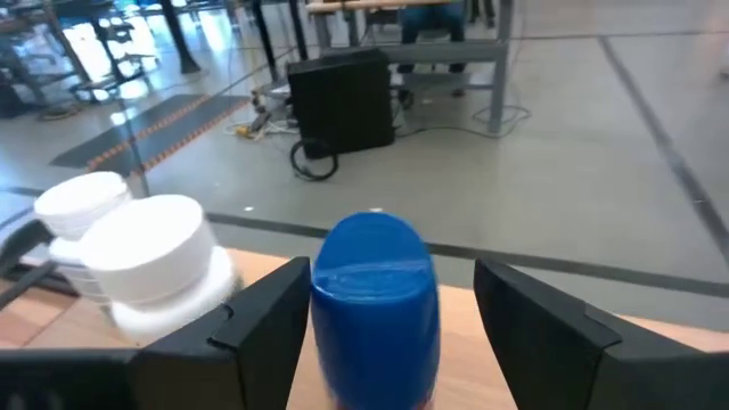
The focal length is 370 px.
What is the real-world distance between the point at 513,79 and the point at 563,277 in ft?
7.53

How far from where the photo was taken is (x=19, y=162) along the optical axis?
3050 mm

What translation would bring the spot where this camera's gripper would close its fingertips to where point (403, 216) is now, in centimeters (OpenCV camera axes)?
(20.6, 2.5, 179.0)

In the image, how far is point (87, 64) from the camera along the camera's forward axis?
4019mm

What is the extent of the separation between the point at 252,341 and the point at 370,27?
351.5 cm

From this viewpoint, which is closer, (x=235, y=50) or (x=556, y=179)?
(x=556, y=179)

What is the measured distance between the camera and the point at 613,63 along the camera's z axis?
10.583 feet

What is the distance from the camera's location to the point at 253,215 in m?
2.07

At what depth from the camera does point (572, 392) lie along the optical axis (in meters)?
0.07

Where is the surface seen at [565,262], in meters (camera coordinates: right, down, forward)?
(0.854, 0.226, 1.534)

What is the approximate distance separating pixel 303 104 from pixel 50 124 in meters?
3.11

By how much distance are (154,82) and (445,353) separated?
495.4 cm

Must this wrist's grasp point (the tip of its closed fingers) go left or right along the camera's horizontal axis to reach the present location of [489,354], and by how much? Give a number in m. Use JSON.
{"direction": "right", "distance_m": 0.053}

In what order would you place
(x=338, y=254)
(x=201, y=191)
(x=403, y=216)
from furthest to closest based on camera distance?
(x=201, y=191) > (x=403, y=216) > (x=338, y=254)

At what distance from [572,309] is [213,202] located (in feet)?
7.75

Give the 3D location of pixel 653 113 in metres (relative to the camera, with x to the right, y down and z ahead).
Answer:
(1.976, -0.646, 2.471)

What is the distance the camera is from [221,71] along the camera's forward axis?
422.5cm

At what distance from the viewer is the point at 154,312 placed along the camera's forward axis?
0.14 meters

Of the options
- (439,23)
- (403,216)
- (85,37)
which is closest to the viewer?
(403,216)

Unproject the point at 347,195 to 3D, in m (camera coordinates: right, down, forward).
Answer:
(-0.079, -0.076, 2.128)

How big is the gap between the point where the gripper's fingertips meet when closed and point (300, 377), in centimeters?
10.8

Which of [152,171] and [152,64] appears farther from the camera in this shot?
[152,64]

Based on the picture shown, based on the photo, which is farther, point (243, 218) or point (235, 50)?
point (235, 50)

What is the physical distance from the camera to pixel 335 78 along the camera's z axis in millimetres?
2245

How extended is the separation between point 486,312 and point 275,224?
1.95m

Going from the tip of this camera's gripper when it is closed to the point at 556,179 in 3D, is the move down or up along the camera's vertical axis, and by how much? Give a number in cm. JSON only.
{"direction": "up", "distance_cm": 17.9}

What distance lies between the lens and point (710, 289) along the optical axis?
136.6 centimetres
